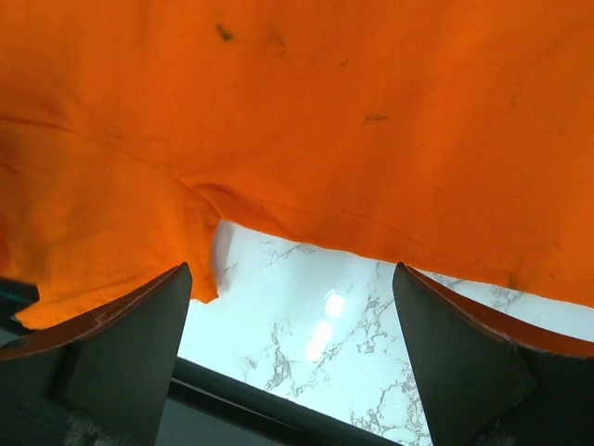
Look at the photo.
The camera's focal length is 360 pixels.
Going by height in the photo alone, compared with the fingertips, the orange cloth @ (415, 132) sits higher.
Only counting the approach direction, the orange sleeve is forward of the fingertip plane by 83mm.
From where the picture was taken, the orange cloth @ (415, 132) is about 219mm away.
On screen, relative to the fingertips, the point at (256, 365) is lower.
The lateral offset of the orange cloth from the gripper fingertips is 75mm to the right.
